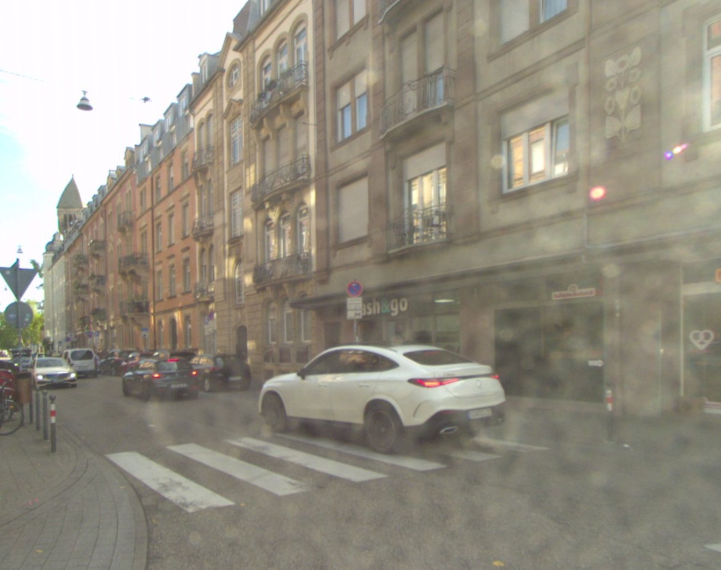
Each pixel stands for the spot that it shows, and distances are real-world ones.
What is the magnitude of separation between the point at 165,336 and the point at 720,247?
3433 centimetres

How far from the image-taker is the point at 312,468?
7.51 m

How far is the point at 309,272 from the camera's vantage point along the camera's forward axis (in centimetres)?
2124

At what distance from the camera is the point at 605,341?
38.0ft

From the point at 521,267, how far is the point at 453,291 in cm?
305

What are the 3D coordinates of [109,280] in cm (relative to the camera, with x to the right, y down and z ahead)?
(-2438, -59, 5130)

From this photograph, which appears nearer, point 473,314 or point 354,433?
point 354,433

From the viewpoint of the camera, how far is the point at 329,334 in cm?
2015

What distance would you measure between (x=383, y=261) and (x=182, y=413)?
7535 mm

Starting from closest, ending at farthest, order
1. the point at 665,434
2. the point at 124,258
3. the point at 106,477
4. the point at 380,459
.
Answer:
the point at 106,477
the point at 380,459
the point at 665,434
the point at 124,258

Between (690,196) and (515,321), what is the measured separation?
411 centimetres

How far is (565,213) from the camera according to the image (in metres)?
12.9

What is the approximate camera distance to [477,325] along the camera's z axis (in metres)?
14.4

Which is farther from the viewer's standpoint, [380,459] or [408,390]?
[380,459]

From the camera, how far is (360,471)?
7.33 meters

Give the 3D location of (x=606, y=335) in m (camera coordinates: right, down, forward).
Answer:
(4.76, 1.05, 11.66)

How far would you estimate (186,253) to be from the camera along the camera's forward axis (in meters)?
33.0

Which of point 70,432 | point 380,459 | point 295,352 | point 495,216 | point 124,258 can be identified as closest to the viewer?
point 380,459

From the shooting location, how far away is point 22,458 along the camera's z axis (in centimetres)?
814

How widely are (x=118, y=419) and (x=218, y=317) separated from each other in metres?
15.4

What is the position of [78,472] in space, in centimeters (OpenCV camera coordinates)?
(-408, 267, 722)

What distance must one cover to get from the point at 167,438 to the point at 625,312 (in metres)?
9.23

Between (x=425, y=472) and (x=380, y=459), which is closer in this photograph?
(x=425, y=472)
